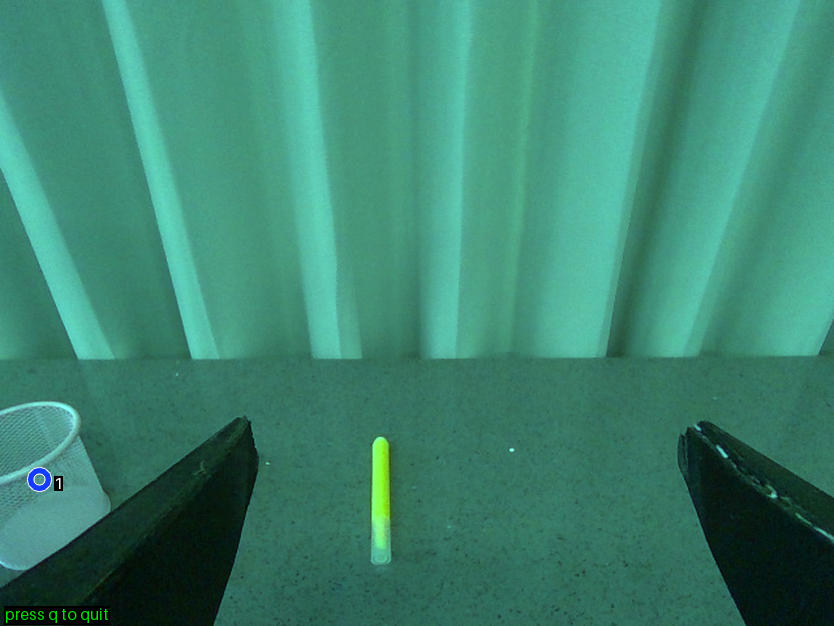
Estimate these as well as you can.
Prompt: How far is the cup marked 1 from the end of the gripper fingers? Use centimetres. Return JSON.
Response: {"estimate_cm": 38.2}

